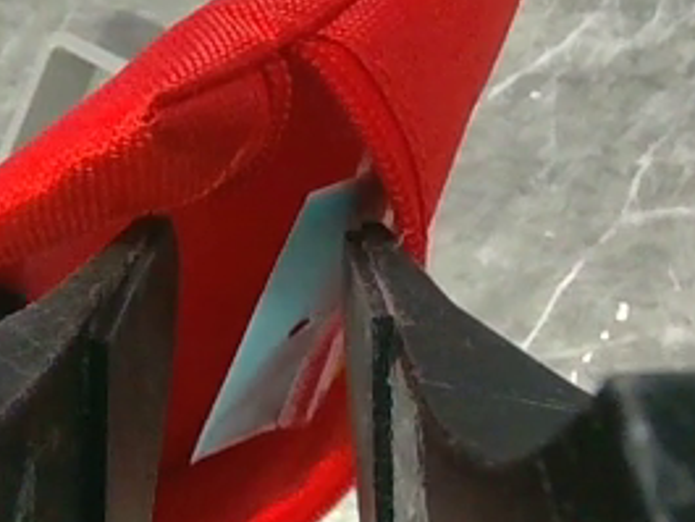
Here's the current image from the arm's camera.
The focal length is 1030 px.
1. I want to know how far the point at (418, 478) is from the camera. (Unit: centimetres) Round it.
Around 7 centimetres.
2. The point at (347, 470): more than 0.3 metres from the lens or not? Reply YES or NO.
NO
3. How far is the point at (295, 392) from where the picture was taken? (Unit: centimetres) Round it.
About 18 centimetres from the camera.
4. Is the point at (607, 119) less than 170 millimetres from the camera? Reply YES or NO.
NO
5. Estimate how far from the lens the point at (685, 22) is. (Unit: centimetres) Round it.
38 centimetres, roughly.
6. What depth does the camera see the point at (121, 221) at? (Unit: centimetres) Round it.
15 centimetres or so.
